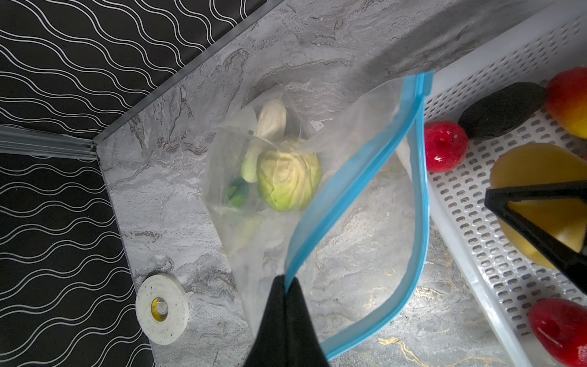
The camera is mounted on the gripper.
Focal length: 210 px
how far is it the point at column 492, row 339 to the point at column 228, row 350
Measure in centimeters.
39.1 cm.

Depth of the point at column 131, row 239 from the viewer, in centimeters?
43.6 cm.

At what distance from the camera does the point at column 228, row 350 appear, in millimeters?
363 mm.

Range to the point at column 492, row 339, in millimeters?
264 mm.

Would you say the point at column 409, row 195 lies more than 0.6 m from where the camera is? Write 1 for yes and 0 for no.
0

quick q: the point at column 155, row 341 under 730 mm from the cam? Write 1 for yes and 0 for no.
1

